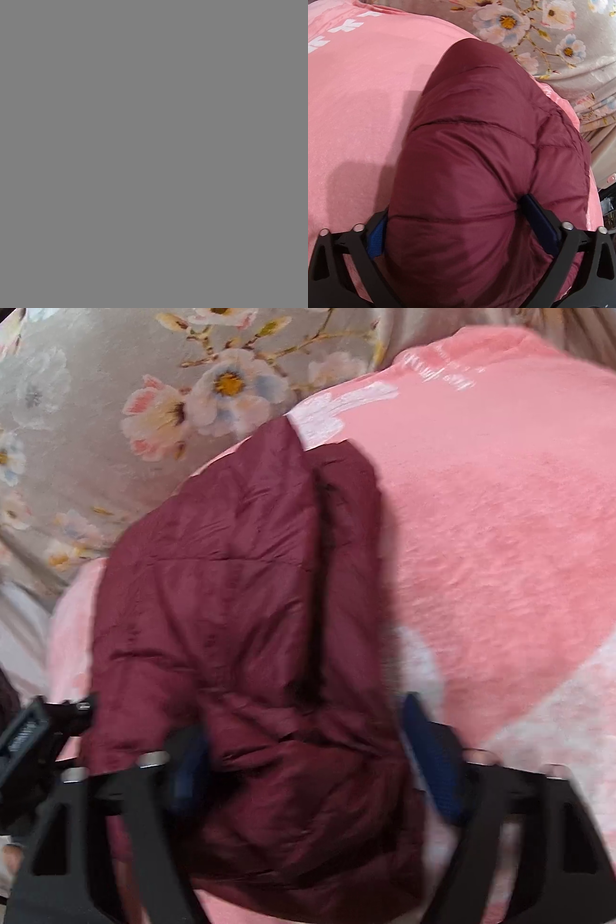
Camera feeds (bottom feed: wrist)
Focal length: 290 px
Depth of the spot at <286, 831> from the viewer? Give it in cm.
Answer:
7.1cm
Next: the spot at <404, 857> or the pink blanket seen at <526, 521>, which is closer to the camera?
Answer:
the spot at <404, 857>
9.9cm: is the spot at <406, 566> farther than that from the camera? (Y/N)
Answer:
Y
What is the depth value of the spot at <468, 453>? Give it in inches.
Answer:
6.9in
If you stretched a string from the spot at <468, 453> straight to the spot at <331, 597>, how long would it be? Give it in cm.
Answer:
17.4cm
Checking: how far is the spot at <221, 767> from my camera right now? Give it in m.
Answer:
0.086m
